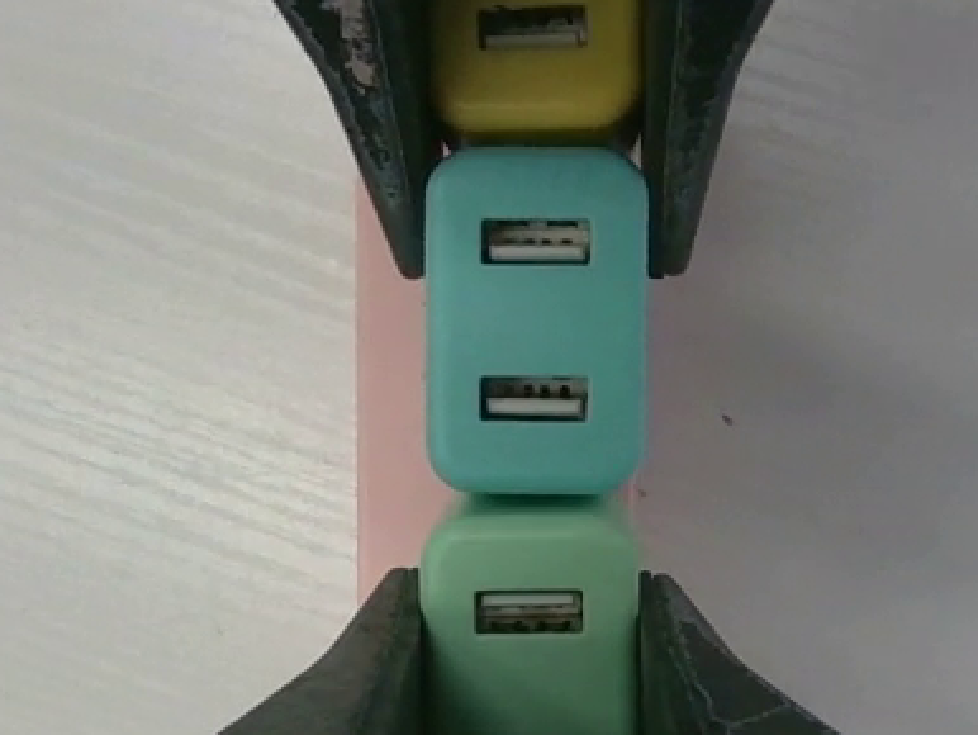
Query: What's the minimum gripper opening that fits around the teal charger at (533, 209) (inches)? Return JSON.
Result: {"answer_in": 1.0}
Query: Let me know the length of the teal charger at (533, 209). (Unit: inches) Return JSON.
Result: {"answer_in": 1.6}
